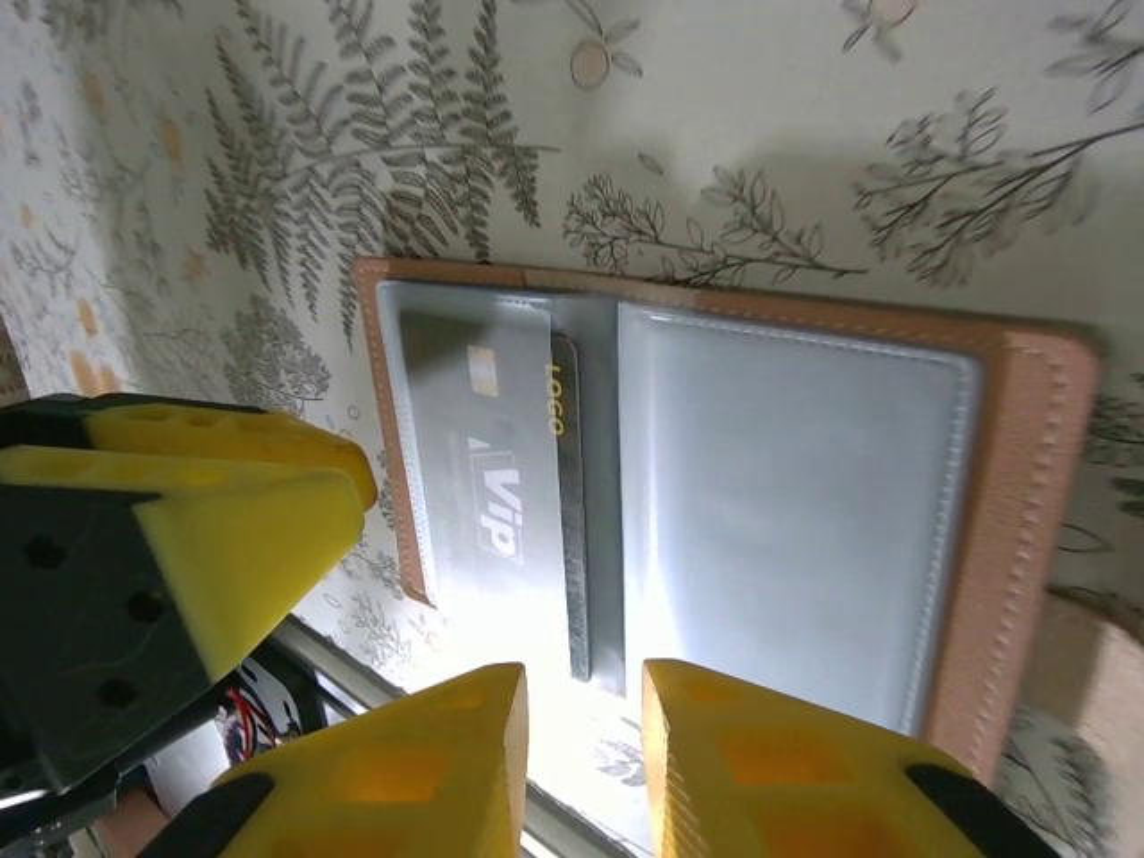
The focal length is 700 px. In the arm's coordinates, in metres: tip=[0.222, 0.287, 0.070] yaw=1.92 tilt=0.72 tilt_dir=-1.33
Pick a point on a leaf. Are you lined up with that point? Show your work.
Leaf: pixel (621, 58)
Going straight down, the gripper lands at: (751, 552)
Offset right in the image ≈ -0.034 m
Offset up in the image ≈ 0.084 m
Image right, in the arm's axes = (cos(yaw), sin(yaw)) = (cos(1.92), sin(1.92)) = (-0.342, 0.940)
Image up, in the arm's axes = (-sin(yaw), cos(yaw)) = (-0.940, -0.342)
Move = offset right · image right + offset up · image up = -0.034 · (-0.342, 0.940) + 0.084 · (-0.940, -0.342) = (-0.067, -0.061) m
Goal = tip + move = (0.222, 0.287) + (-0.067, -0.061) = (0.155, 0.226) m
Length of the move = √((-0.067)² + (-0.061)²) = 0.091 m
Lined up (within 0.02 m)? 0.091 ≥ 0.02, so no
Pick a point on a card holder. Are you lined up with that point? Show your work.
Card holder: pixel (824, 490)
Going straight down, the gripper lands at: (751, 552)
Offset right in the image ≈ 0.012 m
Offset up in the image ≈ 0.016 m
Image right, in the arm's axes = (cos(yaw), sin(yaw)) = (cos(1.92), sin(1.92)) = (-0.342, 0.940)
Image up, in the arm's axes = (-sin(yaw), cos(yaw)) = (-0.940, -0.342)
Move = offset right · image right + offset up · image up = 0.012 · (-0.342, 0.940) + 0.016 · (-0.940, -0.342) = (-0.019, 0.006) m
Goal = tip + move = (0.222, 0.287) + (-0.019, 0.006) = (0.203, 0.293) m
Length of the move = √((-0.019)² + 0.006²) = 0.01992 m
Lined up (within 0.02 m)? 0.01992 < 0.02, so yes
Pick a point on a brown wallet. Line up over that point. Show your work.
Brown wallet: pixel (1039, 370)
Going straight down, the gripper lands at: (751, 552)
Offset right in the image ≈ 0.036 m
Offset up in the image ≈ 0.039 m
Image right, in the arm's axes = (cos(yaw), sin(yaw)) = (cos(1.92), sin(1.92)) = (-0.342, 0.940)
Image up, in the arm's axes = (-sin(yaw), cos(yaw)) = (-0.940, -0.342)
Move = offset right · image right + offset up · image up = 0.036 · (-0.342, 0.940) + 0.039 · (-0.940, -0.342) = (-0.049, 0.021) m
Goal = tip + move = (0.222, 0.287) + (-0.049, 0.021) = (0.173, 0.308) m
Length of the move = √((-0.049)² + 0.021²) = 0.053 m
Lined up before moving (within 0.02 m)? 0.053 ≥ 0.02, so no
